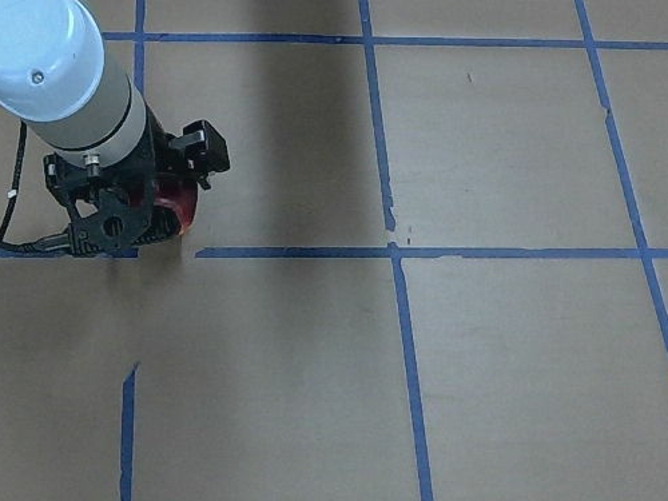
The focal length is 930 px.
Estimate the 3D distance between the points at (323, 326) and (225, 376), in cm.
9.9
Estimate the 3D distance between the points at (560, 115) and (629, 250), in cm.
15.1
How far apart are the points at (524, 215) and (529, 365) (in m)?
0.144
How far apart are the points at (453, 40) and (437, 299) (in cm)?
28.9
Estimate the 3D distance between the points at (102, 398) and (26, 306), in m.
0.109
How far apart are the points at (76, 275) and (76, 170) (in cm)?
19.5
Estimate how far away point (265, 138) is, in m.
0.916
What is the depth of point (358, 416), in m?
0.791
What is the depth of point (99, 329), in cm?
81.6
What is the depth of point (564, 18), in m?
1.006
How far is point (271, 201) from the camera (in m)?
0.889
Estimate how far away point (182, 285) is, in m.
0.835
